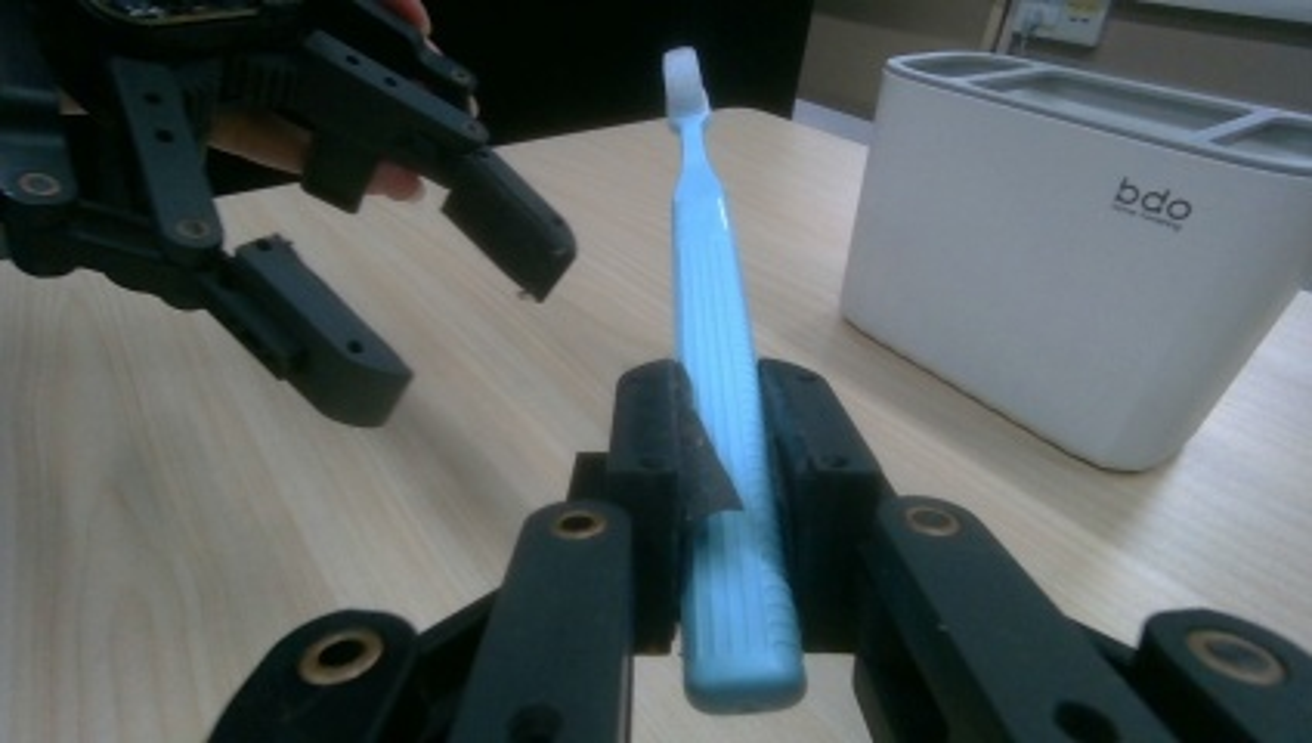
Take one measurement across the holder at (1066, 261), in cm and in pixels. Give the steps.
Actual span ≈ 13.9 cm
Opposite edges: (1044, 437), (1115, 78)
Apparent span = √((1115 - 1044)² + (437 - 78)²) = 366 px
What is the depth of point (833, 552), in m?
0.072
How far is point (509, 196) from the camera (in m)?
0.181
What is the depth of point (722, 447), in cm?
8.5
